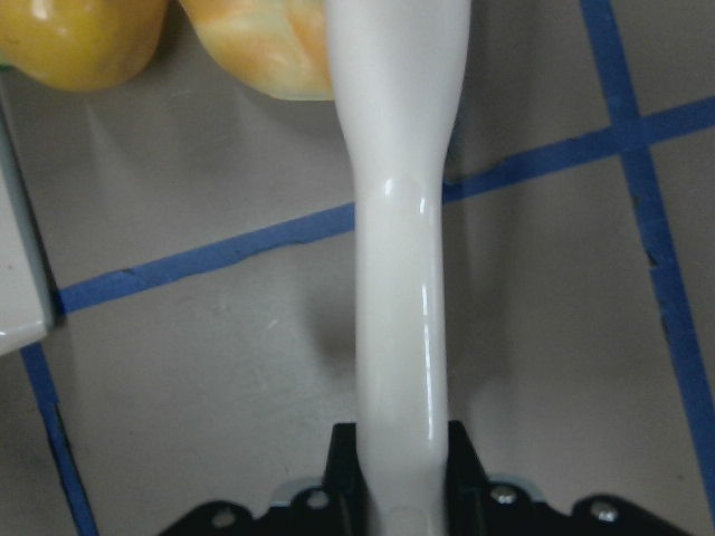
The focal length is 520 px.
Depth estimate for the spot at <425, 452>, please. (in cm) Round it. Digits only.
12

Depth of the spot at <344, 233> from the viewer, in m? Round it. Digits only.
0.19

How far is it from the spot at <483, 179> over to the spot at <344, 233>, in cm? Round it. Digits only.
5

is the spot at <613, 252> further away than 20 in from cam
Nope

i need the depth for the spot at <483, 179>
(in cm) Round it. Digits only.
18

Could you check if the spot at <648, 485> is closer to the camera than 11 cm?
Nope

